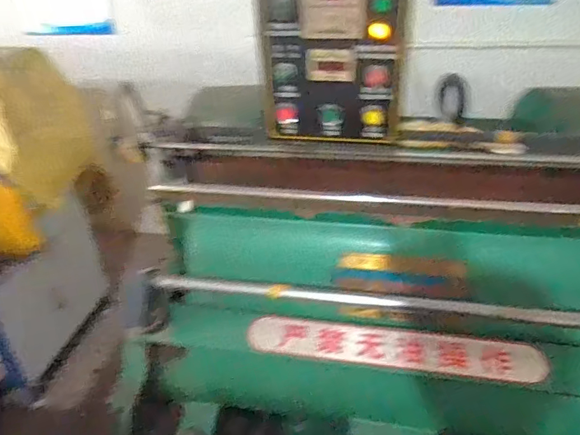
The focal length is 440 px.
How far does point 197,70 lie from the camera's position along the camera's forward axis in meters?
2.358

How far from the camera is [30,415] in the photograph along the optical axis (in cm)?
176.7

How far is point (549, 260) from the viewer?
0.810 metres

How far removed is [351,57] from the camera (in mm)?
567

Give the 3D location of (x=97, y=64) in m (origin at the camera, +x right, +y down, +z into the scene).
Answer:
(-1.064, -0.848, 2.409)

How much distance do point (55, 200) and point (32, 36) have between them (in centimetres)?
127.2

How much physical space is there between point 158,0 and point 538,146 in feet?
6.092

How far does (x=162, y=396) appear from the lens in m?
0.917

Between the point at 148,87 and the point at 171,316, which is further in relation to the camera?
the point at 148,87

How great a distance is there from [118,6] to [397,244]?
2.040 m

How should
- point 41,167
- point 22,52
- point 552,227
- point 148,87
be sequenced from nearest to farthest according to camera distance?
point 552,227 → point 22,52 → point 41,167 → point 148,87

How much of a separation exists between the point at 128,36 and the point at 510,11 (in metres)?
1.819

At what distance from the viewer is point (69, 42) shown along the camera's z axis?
238.8cm

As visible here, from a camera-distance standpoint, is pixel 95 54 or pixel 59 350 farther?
pixel 95 54

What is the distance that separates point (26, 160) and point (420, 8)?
1.827 m

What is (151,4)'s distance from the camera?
219.3 centimetres

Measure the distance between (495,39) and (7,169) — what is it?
6.811ft

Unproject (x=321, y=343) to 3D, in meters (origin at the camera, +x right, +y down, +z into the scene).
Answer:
(0.055, 0.221, 0.777)

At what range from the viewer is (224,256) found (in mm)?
832

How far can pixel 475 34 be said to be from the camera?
207.1 cm

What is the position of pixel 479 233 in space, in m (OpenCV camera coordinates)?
(0.342, 0.028, 0.800)

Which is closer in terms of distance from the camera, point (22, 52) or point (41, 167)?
point (22, 52)

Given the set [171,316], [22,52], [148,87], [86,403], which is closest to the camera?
[171,316]
